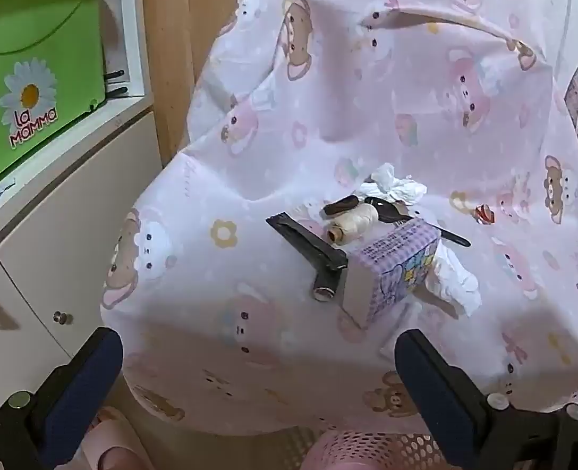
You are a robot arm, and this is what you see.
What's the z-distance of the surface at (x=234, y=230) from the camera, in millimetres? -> 286 mm
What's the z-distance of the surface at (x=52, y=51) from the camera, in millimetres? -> 319 mm
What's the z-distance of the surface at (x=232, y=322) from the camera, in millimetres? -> 212 mm
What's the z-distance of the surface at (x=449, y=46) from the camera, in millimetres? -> 253 mm
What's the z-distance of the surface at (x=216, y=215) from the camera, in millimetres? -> 294 mm
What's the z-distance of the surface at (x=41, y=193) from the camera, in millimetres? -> 334 mm
